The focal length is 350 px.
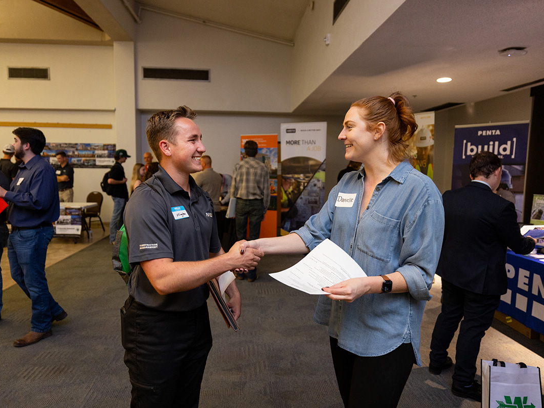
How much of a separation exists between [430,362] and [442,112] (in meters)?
6.96

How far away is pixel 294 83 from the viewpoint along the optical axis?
318 inches

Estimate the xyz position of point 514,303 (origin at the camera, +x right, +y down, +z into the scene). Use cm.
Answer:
(212, 87, 318)

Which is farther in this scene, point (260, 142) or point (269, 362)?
point (260, 142)

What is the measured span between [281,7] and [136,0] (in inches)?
130

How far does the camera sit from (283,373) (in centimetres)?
248

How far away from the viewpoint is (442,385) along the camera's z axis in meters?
2.41

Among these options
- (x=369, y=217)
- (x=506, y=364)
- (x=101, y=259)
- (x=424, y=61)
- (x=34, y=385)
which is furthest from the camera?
(x=101, y=259)

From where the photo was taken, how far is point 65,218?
628cm

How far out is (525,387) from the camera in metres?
1.89

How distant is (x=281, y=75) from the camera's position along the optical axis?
839 centimetres

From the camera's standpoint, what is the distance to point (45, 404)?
6.80 feet

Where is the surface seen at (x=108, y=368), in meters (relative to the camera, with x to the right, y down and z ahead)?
(-1.16, 1.17, 2.47)

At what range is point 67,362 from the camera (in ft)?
8.32

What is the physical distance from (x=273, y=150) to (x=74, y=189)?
5.00 m

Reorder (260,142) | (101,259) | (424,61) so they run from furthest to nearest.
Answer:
(260,142)
(101,259)
(424,61)

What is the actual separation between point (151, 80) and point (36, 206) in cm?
618

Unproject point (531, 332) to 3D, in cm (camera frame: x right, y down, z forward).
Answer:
(221, 110, 311)

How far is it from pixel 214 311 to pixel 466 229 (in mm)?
2435

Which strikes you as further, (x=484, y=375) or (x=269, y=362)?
(x=269, y=362)

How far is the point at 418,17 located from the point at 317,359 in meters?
3.00

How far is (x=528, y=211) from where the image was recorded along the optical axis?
19.0ft

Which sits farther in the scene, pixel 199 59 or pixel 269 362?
pixel 199 59
